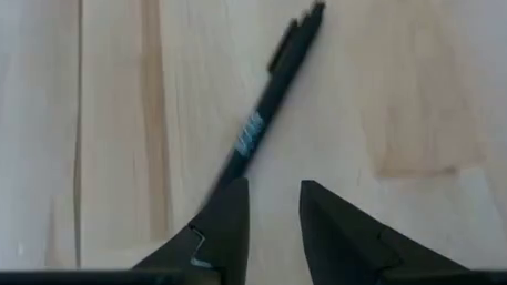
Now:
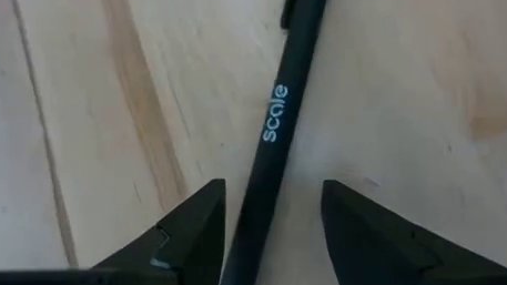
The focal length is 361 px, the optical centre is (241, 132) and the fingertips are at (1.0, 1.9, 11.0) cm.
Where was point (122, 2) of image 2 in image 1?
[156, 32]
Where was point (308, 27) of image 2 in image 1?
[286, 76]
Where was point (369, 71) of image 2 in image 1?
[318, 115]
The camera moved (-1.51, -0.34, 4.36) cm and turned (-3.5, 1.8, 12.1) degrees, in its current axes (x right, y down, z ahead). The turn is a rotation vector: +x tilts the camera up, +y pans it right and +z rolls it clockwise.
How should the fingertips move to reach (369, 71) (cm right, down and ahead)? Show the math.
In image 1: (318, 115)
Lens distortion: small
Corrected for the turn = (318, 115) rotated by (3.5, -1.8, -12.1) degrees = (299, 79)
Parallax in x = 299 − 369 = -70 px
Pixels from centre = 299 − 241 = 58 px
Depth = (focal length × move right − pixels from centre × move ahead) ÷ parallax = (361 × (-1.51) − 58 × 4.36) ÷ (-70) = (-545.11 − 252.88) ÷ (-70) = -797.99 ÷ (-70) = 11.4 cm
Right of the camera = (x − centre x) × depth ÷ focal length = (369 − 241) × 11.4 ÷ 361 = 4.0 cm
Down from the camera = (y − centre y) × depth ÷ focal length = (71 − 132) × 11.4 ÷ 361 = -1.9 cm
From the fingertips = (right, down, depth) − fingertips = (4.0, -1.9, 11.4) − (1.0, 1.9, 11.0) = (3.0, -3.8, 0.4) cm
Between the fingers? no
